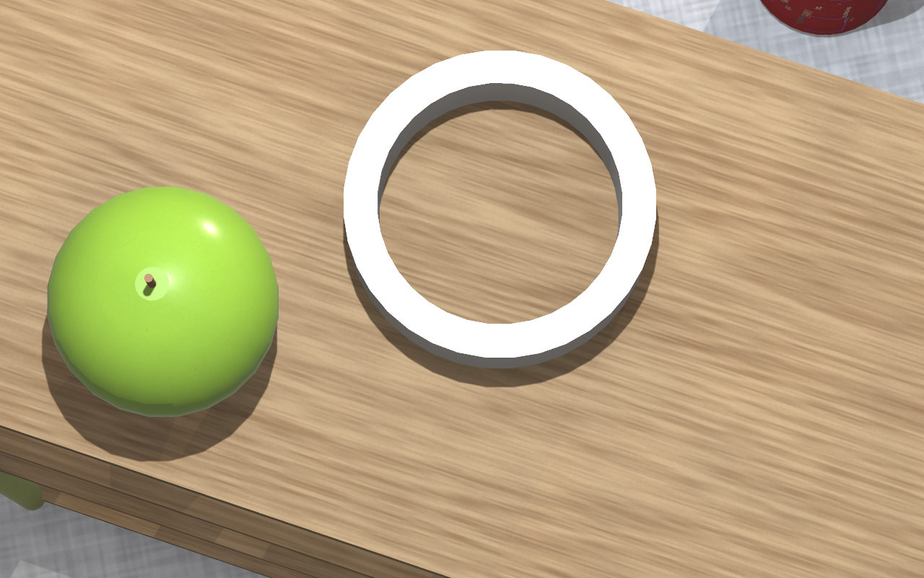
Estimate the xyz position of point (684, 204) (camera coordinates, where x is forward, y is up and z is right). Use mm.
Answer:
(924, 27, 71)

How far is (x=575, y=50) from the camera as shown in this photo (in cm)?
93.3

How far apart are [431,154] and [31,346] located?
5.52 inches

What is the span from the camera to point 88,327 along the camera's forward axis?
859 mm

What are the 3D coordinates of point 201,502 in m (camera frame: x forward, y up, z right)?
(1.051, -0.077, -0.094)

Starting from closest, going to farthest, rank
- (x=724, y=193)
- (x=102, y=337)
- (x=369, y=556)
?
(x=102, y=337), (x=724, y=193), (x=369, y=556)

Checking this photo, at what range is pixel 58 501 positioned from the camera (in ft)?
4.379

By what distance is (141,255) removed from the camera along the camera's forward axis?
2.812 ft

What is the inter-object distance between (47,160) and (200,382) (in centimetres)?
10.7

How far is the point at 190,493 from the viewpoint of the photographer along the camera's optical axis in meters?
1.051

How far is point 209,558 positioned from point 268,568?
0.030m

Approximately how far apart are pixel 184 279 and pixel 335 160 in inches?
3.56

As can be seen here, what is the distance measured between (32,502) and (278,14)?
0.449m

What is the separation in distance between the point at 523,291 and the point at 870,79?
19.67 inches

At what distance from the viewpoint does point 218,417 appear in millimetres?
913

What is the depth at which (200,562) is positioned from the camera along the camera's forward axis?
1341mm

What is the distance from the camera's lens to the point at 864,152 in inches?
36.50

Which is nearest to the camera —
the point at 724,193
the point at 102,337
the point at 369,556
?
the point at 102,337

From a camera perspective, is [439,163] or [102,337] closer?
[102,337]

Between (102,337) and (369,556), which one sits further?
(369,556)

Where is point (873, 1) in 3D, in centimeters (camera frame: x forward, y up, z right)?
(133.2, 13.2, 18.8)

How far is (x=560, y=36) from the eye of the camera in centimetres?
93.3

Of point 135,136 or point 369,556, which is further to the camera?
point 369,556
